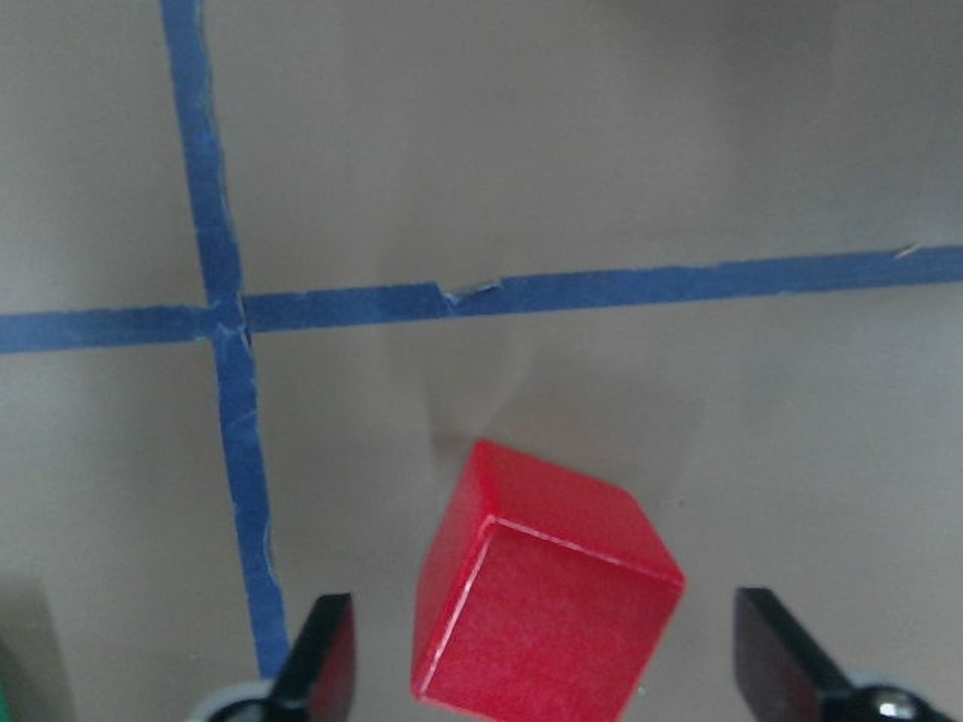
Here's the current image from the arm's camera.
(1) What's the straight-line gap from fingertip to the red block? Answer in millimeters. Number only.
Solution: 10
